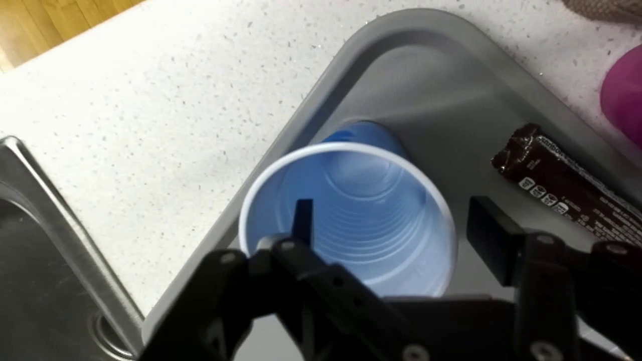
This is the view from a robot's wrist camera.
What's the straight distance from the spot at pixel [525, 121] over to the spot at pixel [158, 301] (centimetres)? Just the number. 33.6
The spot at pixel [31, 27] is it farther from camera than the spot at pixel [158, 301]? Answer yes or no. yes
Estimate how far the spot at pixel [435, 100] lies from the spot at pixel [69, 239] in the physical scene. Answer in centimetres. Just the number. 35.0
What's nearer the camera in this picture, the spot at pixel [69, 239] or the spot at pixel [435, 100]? spot at pixel [435, 100]
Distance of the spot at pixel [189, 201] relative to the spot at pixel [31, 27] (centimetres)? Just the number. 134.9
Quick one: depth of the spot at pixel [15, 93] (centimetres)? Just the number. 29.5
